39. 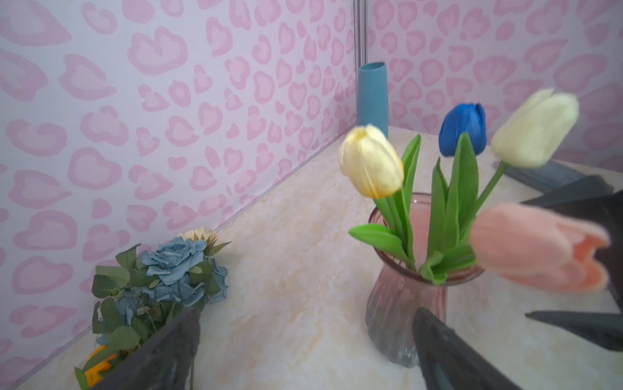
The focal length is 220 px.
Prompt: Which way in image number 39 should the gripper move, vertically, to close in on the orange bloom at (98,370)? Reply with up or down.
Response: down

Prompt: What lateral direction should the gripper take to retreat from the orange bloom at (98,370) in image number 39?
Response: right

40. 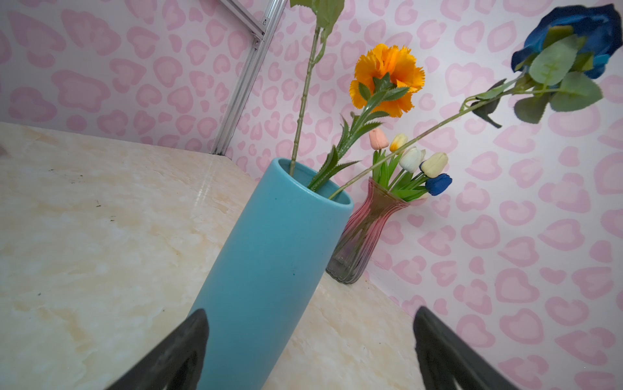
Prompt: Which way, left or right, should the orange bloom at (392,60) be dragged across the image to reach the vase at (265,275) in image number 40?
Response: left

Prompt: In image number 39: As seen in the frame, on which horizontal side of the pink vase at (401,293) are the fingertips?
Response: left

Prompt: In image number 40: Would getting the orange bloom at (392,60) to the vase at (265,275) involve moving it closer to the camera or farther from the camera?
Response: closer

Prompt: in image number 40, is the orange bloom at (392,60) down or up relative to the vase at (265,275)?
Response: up

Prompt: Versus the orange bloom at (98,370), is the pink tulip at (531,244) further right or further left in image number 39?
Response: right

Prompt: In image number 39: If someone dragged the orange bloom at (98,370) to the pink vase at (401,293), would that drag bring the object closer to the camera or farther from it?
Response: closer

